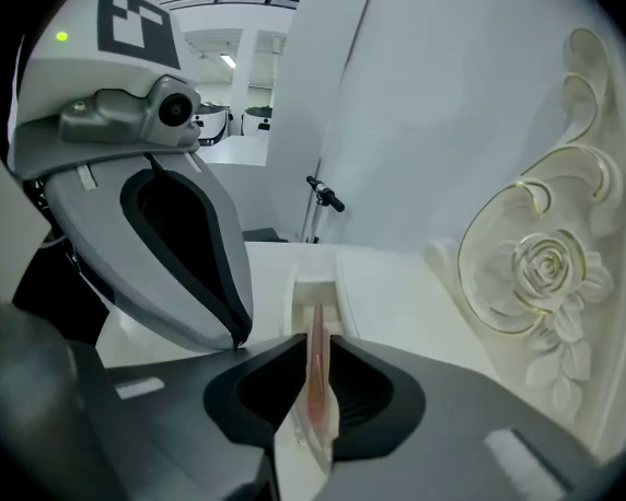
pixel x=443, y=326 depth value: 0.120m.
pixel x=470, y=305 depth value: 0.121m.
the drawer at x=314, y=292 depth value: 0.166m.
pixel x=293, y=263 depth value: 0.267m.
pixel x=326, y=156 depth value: 0.645m.
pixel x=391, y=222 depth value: 0.304m.
